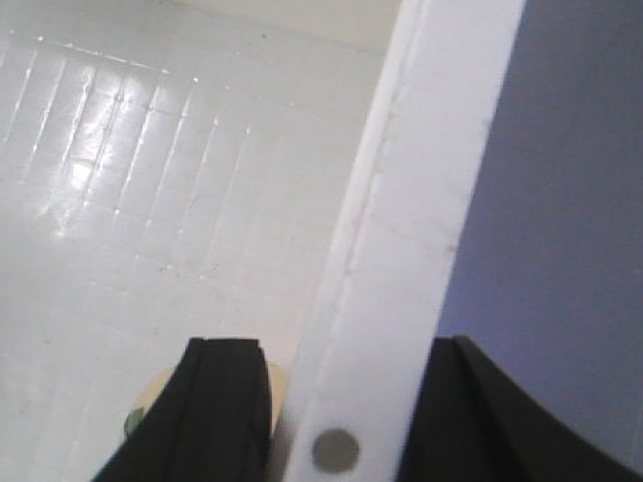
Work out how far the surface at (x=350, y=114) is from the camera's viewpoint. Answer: 59.7 cm
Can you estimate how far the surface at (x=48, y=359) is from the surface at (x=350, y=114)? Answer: 33.3 cm
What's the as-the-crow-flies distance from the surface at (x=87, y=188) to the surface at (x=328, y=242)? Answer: 23.4 cm
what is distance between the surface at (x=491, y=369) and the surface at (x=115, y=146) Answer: 59.9 cm
